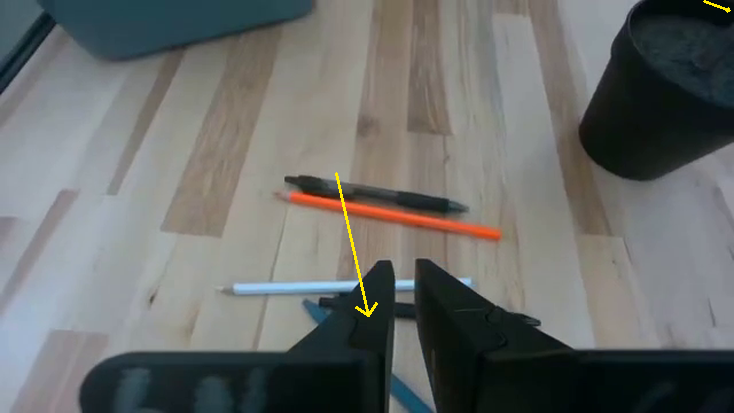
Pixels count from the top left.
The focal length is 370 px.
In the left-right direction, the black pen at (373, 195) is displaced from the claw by 0.7 centimeters left.
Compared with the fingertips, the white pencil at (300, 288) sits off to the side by 5.7 centimeters left.
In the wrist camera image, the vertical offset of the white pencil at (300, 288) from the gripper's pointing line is 8.4 centimeters down.
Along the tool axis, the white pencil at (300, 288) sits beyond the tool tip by 12.1 centimeters.
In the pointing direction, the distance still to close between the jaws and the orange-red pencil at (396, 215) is 16.6 centimeters.
